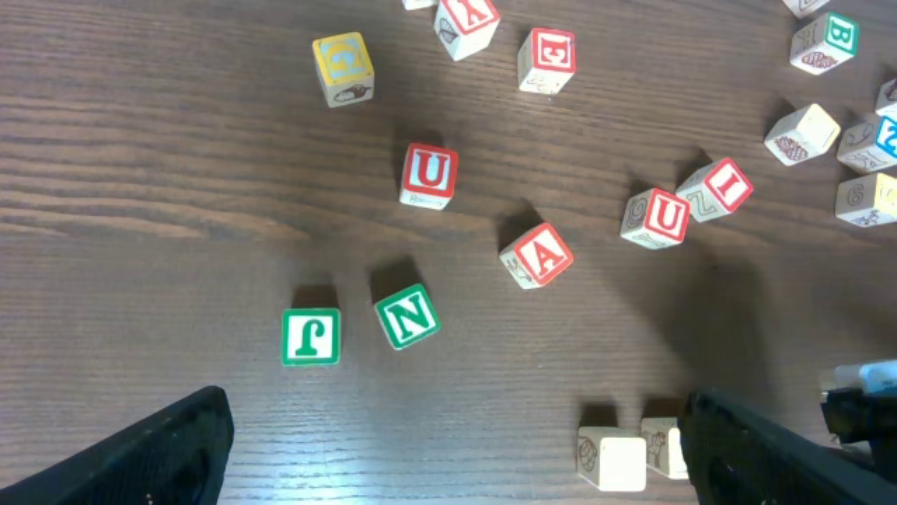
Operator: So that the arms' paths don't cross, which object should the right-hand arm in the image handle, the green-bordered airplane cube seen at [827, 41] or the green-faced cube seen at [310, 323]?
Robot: The green-bordered airplane cube
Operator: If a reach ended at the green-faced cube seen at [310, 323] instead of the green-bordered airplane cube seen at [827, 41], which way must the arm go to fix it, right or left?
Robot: Right
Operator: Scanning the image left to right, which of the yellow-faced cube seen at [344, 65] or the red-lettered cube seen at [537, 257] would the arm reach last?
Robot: The red-lettered cube
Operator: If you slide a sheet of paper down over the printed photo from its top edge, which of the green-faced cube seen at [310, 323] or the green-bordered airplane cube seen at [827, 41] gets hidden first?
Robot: The green-bordered airplane cube
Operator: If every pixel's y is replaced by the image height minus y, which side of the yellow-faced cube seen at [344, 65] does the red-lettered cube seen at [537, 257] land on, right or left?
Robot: Right
